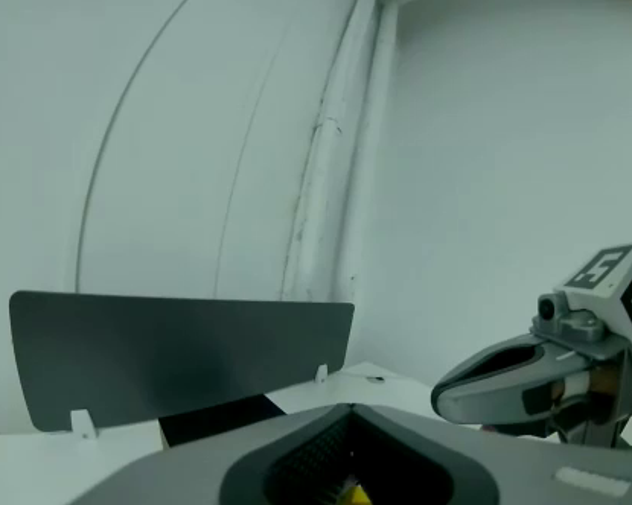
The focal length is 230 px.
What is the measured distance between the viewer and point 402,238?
872 millimetres

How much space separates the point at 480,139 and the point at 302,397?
1103 mm

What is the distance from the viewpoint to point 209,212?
21.25 inches

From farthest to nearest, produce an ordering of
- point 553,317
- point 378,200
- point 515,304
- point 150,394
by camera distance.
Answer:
point 378,200
point 515,304
point 150,394
point 553,317

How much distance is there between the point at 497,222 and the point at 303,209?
2.135 ft

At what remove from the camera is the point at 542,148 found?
0.581m

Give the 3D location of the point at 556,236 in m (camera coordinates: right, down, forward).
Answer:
(0.769, -0.089, 0.517)

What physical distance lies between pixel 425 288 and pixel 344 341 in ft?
1.173

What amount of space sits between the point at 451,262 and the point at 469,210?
204 millimetres

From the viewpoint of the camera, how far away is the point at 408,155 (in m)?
0.927

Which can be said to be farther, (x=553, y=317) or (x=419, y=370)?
(x=419, y=370)

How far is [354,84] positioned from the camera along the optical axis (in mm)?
885

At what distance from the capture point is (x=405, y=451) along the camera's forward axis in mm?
50

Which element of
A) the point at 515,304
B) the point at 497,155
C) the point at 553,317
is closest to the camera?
the point at 553,317

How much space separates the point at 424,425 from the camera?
0.063 m

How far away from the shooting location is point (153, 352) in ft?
1.129

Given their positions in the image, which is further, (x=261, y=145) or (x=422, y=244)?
(x=422, y=244)

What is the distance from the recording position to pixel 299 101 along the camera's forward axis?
0.696 meters

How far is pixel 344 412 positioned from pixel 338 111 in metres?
0.792

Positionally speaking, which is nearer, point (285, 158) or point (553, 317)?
point (553, 317)

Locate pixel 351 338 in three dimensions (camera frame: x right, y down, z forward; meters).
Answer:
(0.140, 0.353, 0.888)

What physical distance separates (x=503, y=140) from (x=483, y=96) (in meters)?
0.256

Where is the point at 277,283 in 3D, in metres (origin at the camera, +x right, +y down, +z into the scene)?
(-0.116, 0.092, 0.688)
